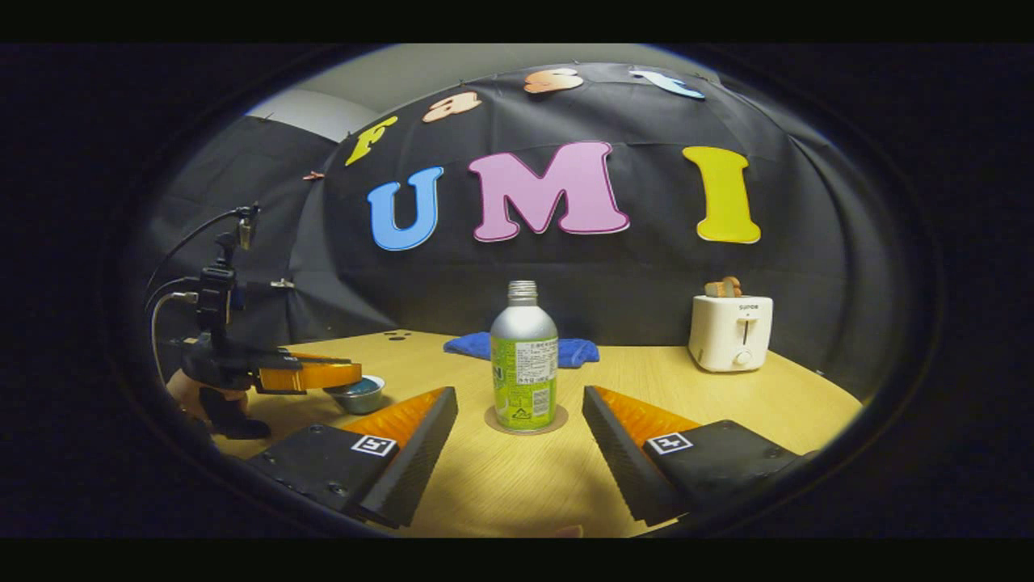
Prompt: If a tape measure were stretched from the bottle at (526, 346) to the white toaster, which way would it unroll in the image, right or left?
A. right B. left
Response: A.

Prompt: Suppose someone rolled the bottle at (526, 346) directly at the white toaster. Would it head toward the left or right of the photo?
A. right B. left
Response: A.

